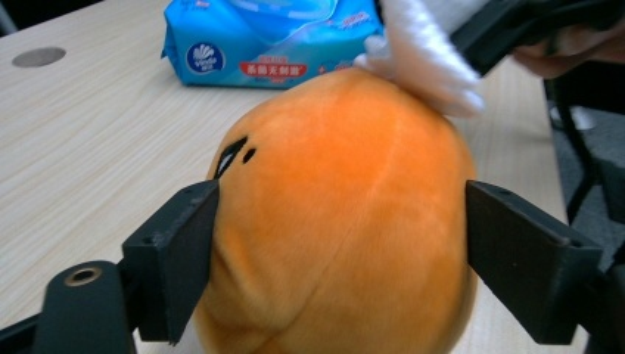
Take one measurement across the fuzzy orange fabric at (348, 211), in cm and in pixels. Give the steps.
Physical span: about 6.5 cm
Opposite edges: (218, 211), (463, 211)
Span in pixels = 463 - 218 = 245 px
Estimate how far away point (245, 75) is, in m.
0.295
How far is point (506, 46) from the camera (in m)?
0.108
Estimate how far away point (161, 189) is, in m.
0.221
